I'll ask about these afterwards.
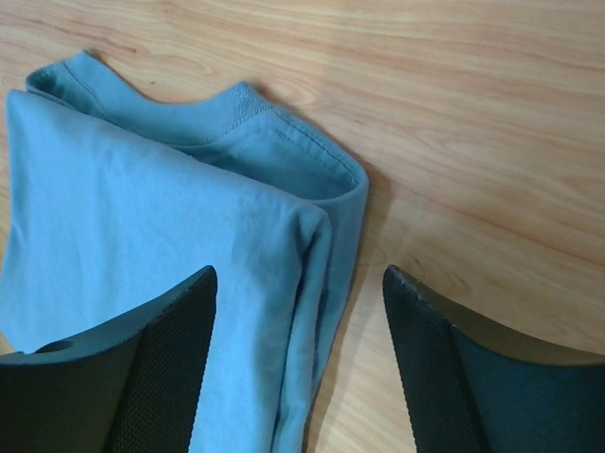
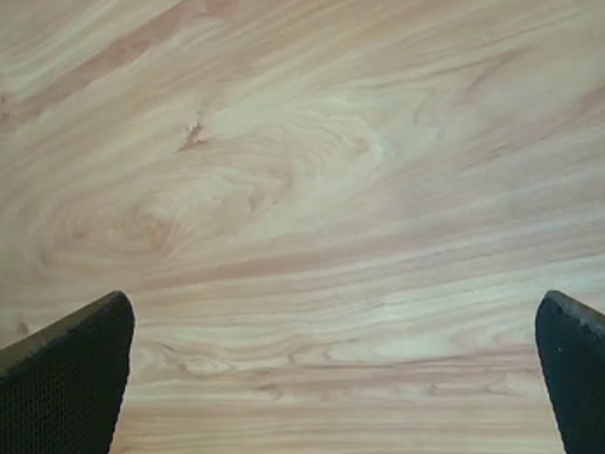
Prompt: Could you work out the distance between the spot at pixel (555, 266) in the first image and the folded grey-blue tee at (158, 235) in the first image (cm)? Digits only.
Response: 16.4

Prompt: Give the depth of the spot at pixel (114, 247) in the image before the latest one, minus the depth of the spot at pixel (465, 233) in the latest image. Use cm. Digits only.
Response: -6.7

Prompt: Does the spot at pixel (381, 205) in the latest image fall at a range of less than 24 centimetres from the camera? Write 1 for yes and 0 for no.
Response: 0

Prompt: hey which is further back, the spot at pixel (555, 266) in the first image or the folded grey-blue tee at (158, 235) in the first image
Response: folded grey-blue tee at (158, 235) in the first image

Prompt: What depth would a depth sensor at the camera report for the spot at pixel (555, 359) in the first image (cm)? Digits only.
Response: 6.2

